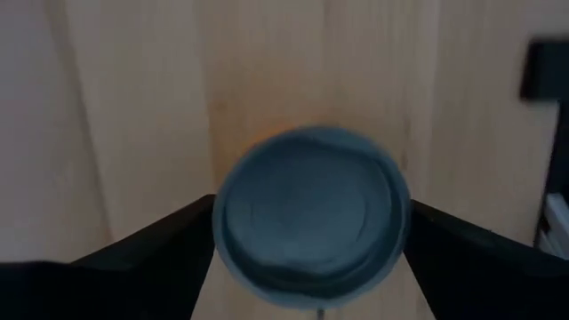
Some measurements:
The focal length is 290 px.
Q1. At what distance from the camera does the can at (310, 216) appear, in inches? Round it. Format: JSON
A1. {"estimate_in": 4}

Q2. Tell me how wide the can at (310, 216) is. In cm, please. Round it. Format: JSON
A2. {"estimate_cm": 6}

